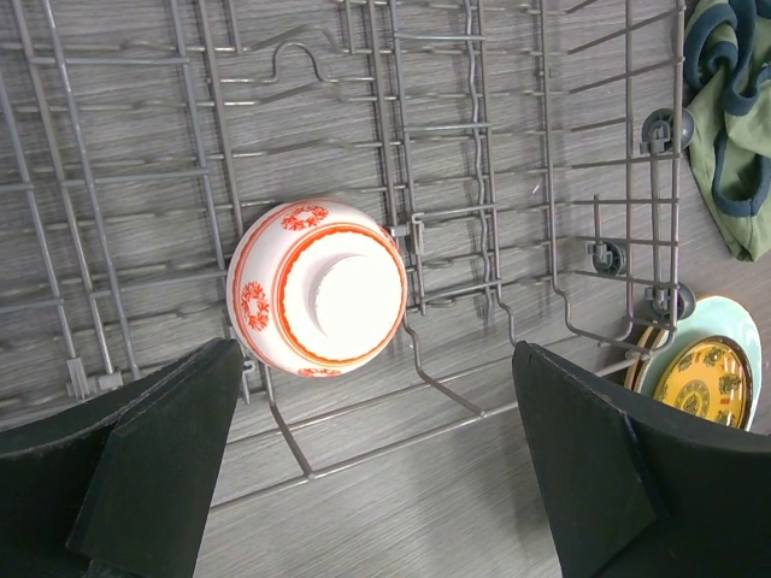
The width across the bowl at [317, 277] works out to 10 cm.
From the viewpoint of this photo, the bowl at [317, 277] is 24 cm away.
